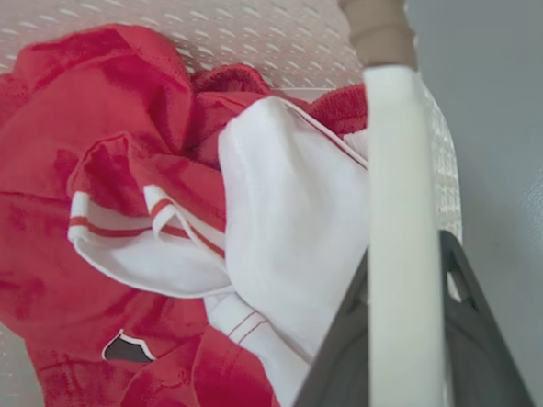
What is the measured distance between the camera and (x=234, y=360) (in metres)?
0.19

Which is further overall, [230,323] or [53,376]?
[53,376]

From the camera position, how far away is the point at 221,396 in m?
0.20

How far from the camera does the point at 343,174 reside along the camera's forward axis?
15.7cm

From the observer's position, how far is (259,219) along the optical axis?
161 millimetres

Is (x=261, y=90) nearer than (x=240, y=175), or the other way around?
(x=240, y=175)

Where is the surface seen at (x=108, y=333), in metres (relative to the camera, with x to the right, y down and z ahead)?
(-0.074, 0.061, 0.235)

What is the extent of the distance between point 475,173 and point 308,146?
0.808ft

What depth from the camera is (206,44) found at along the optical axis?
208 mm

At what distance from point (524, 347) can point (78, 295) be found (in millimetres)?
310

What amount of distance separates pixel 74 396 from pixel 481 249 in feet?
0.94

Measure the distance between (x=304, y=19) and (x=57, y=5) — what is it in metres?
0.10

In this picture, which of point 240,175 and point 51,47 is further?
point 51,47

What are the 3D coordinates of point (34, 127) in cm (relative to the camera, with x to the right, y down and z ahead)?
(-9.0, -3.0, 20.3)

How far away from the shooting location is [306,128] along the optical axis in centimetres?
15.9

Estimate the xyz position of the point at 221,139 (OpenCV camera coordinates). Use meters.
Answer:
(-0.016, -0.022, 0.169)

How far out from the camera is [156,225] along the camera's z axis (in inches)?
6.73

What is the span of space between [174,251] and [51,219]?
7.3 cm

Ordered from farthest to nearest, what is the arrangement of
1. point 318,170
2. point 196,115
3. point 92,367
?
point 92,367
point 196,115
point 318,170

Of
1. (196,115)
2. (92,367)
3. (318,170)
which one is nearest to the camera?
(318,170)

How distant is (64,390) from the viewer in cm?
25.9

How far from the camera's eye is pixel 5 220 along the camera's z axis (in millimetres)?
227
